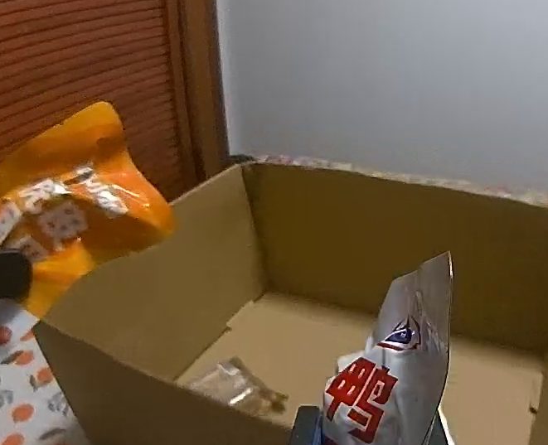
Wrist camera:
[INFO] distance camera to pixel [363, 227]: 16 inches
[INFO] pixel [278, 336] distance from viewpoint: 16 inches
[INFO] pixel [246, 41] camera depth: 88 inches
